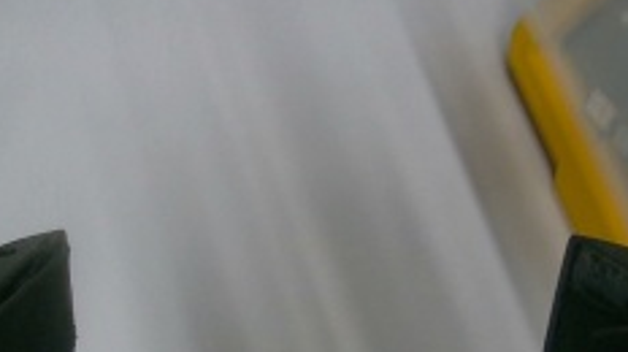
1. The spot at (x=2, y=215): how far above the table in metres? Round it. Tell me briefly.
Its height is 0.00 m.
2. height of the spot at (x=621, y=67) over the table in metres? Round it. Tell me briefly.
Its height is 0.05 m.
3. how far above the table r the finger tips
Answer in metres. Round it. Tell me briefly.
The tips are 0.13 m up.
